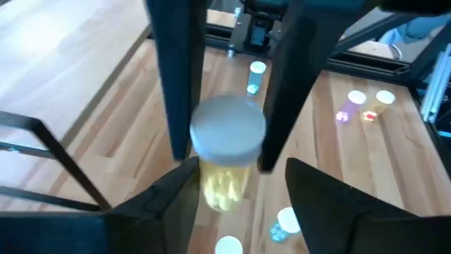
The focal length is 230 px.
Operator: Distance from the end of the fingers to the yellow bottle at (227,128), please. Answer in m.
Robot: around 0.036 m
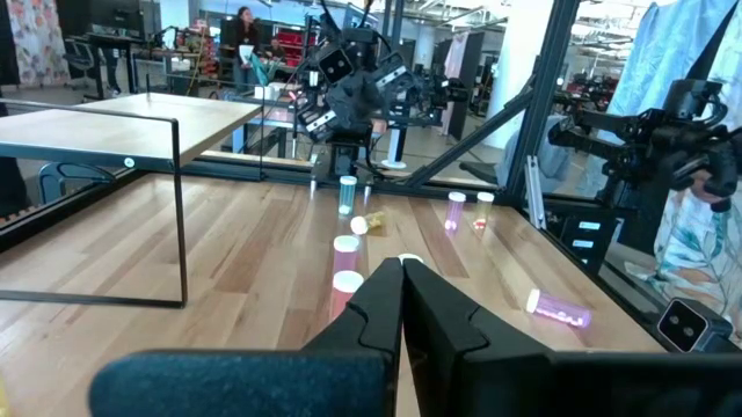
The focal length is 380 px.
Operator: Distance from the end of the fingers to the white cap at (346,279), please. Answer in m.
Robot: around 0.232 m
